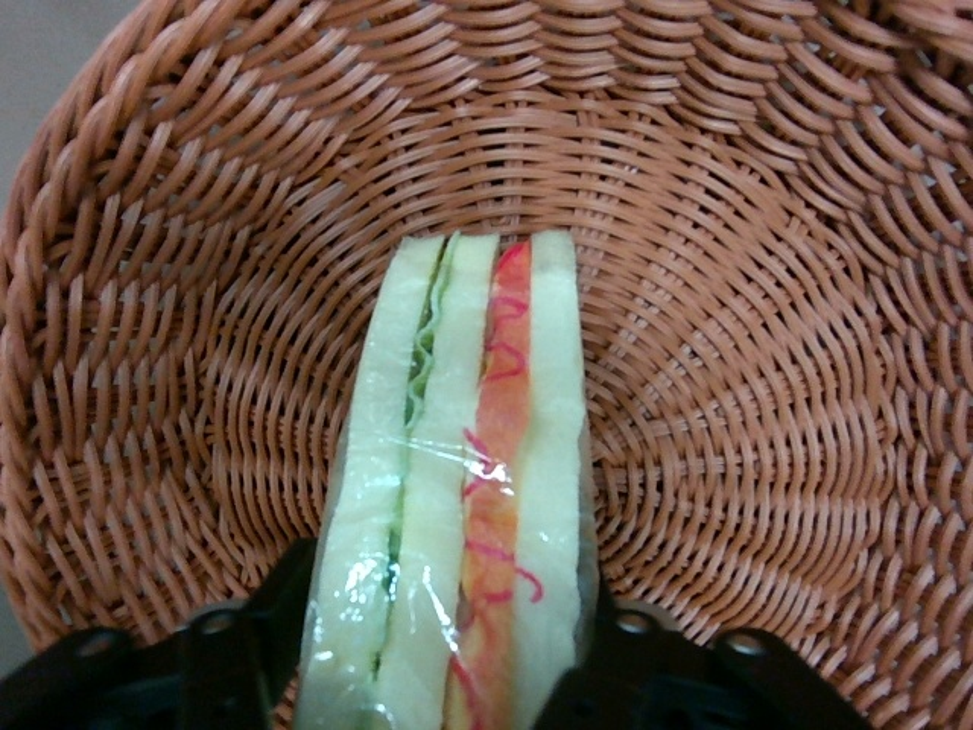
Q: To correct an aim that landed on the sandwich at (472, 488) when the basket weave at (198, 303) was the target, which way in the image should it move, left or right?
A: left
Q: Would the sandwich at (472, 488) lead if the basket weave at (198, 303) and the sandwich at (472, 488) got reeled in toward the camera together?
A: yes
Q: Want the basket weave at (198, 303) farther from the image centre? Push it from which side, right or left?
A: right
